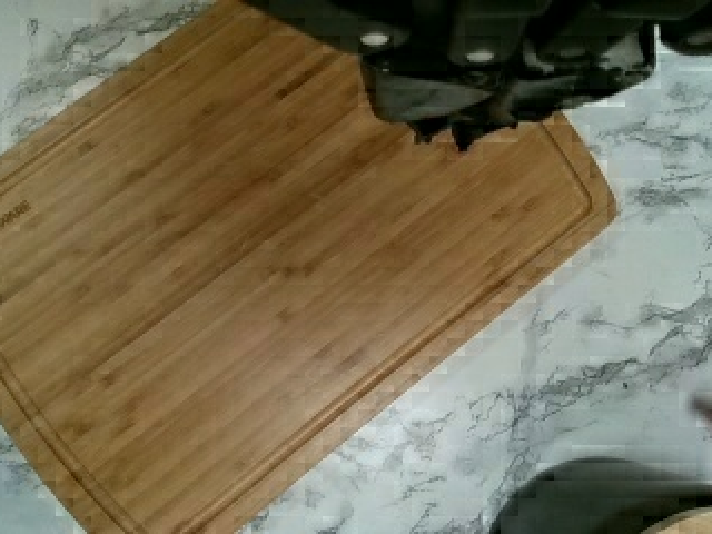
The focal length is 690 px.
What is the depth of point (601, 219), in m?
0.466
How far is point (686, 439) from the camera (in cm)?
46.1
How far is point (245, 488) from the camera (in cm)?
44.3
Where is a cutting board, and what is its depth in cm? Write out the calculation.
Pixel: (265, 290)
Opposite edges: (129, 66), (381, 403)
Size in the image = √((381 − 129)² + (403 − 66)²) = 421 px
Physical size ≈ 29.1 cm
Distance from the camera = focal length × physical size ÷ size in the image = 690 × 29.1 ÷ 421 = 47.7 cm
